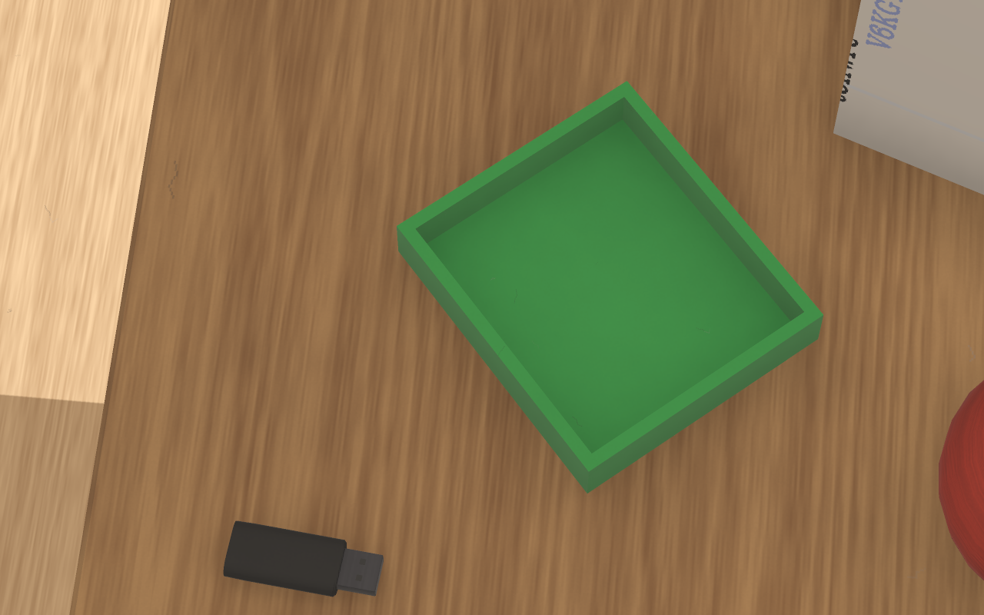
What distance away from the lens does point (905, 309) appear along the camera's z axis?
3.050ft

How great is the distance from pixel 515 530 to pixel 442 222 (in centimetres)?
10.4

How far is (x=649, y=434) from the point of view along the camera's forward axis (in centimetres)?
89.5

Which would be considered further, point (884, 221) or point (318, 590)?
point (884, 221)

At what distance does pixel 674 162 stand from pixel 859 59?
0.069m

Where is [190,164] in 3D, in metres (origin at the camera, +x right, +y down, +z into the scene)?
(-0.098, -0.046, 0.953)

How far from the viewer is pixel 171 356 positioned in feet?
3.031

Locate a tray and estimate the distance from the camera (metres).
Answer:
[608,285], 0.930 metres

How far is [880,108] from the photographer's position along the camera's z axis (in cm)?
93.0

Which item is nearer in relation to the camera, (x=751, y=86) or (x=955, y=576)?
(x=955, y=576)

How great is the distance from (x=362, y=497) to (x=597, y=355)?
8.7 cm

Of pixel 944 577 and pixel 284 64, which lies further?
pixel 284 64

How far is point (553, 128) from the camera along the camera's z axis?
938 mm

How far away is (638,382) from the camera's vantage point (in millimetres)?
916

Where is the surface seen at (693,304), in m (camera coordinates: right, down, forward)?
(0.064, -0.001, 0.928)

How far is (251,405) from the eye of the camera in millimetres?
917

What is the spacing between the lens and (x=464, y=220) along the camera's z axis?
3.086ft

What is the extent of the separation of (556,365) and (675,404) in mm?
44
